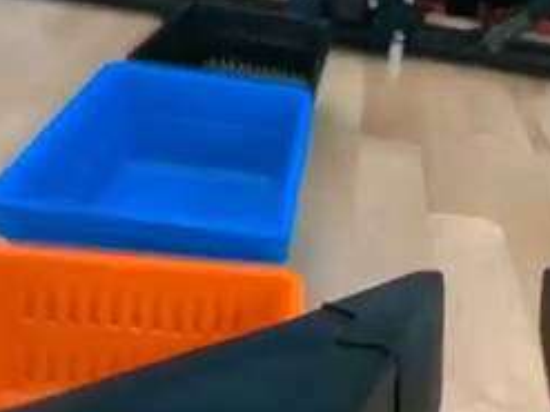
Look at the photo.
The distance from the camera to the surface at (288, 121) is 48.4 cm.
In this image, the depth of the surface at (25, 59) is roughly 68.9 cm.
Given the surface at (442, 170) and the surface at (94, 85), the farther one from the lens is the surface at (442, 170).
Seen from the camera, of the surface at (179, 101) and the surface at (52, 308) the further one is the surface at (179, 101).
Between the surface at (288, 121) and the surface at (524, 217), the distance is 18.3 cm.
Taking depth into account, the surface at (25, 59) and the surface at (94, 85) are 26.8 cm apart.
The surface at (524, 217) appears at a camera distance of 50.2 cm.
